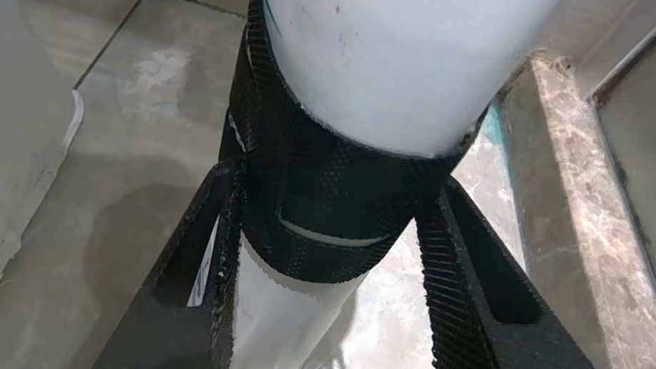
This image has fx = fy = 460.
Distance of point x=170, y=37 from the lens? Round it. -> ~36 centimeters
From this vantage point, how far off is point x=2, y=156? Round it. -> ~21 centimeters
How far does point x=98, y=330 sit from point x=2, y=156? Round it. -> ~10 centimeters
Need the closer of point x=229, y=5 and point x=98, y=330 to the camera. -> Point x=98, y=330
